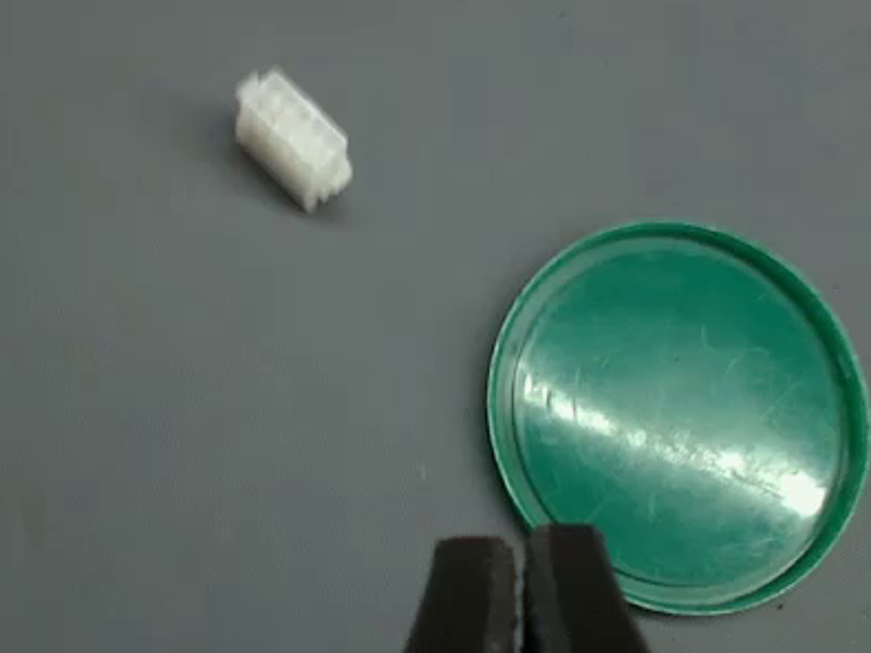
Q: The gripper is over the white terminal and must go to the green lid. Which way across the image should it move, left or right?
Options: left | right
A: right
Q: If image x increased to the left instead, would the x of the green lid minus the x of the white terminal be positive or negative?
Options: positive | negative
A: negative
Q: If rows were numbered upward starting from the bottom edge, which of the white terminal or the green lid would be in a lower-numbered row?
Options: the white terminal | the green lid
A: the green lid
